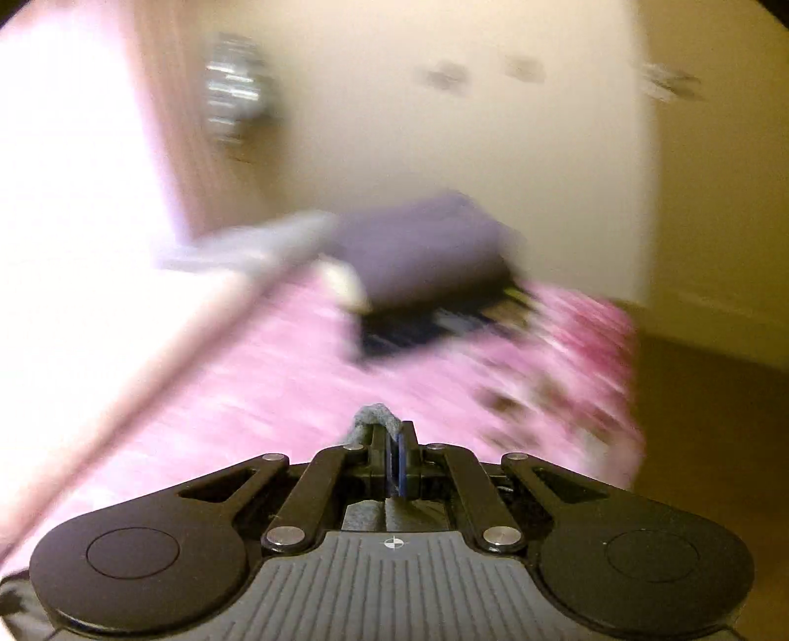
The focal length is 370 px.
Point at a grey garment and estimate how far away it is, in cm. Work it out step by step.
Position in the image: (425, 250)
Opposite edges: (352, 267), (505, 230)
Span in the image = sqrt((505 - 352)^2 + (267 - 230)^2) = 157 px
True span: about 24.6 cm
Depth = focal length * true span / span in the image = 370 * 24.6 / 157 = 58.0 cm
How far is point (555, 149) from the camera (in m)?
1.200
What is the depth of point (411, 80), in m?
1.306
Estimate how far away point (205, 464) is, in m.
0.513
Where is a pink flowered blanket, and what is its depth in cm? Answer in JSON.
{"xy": [283, 386], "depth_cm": 62.6}
